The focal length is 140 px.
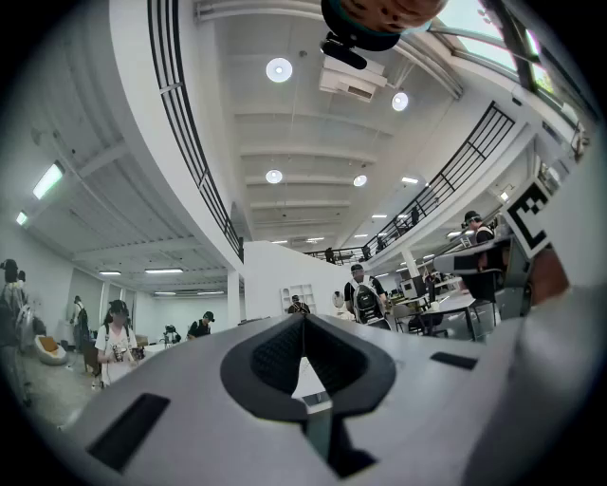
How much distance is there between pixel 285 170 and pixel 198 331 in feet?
20.65

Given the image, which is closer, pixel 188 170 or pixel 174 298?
pixel 188 170

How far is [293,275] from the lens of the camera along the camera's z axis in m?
4.77

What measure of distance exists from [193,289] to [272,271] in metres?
3.96

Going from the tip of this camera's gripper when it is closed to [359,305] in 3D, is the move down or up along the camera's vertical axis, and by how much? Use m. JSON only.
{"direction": "down", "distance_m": 0.696}

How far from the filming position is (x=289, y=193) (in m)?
7.02

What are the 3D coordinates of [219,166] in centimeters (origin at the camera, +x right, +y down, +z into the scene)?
(-228.2, -208.7, 337.1)

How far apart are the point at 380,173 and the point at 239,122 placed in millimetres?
6280

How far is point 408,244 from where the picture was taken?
192.96 inches

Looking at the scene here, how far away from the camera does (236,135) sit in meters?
3.94

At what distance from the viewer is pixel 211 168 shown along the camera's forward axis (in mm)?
2908

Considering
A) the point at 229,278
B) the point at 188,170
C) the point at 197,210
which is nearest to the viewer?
the point at 188,170

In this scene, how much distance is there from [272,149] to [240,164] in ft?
4.51

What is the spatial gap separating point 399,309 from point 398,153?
6.01 meters

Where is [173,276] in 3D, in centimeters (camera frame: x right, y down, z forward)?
(-461.5, 123.6, 402.8)

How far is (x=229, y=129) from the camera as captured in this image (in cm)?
331.2

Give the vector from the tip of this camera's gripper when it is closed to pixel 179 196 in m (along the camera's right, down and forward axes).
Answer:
(-1.446, -0.596, 1.228)

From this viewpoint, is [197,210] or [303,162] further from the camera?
[303,162]

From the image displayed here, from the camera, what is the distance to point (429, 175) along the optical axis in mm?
4738

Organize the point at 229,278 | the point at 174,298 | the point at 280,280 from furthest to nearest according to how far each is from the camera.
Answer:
the point at 174,298 > the point at 280,280 > the point at 229,278

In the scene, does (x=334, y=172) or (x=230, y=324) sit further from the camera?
(x=334, y=172)

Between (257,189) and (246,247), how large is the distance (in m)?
3.04

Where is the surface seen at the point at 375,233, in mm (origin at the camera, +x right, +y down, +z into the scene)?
(5750, -723, 10624)

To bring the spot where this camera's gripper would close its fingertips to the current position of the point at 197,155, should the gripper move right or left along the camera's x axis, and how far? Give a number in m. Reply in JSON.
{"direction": "left", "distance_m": 1.952}

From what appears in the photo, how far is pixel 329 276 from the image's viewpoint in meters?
5.06

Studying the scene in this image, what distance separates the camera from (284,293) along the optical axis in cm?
439.1

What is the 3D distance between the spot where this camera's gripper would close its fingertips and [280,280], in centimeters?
474.0
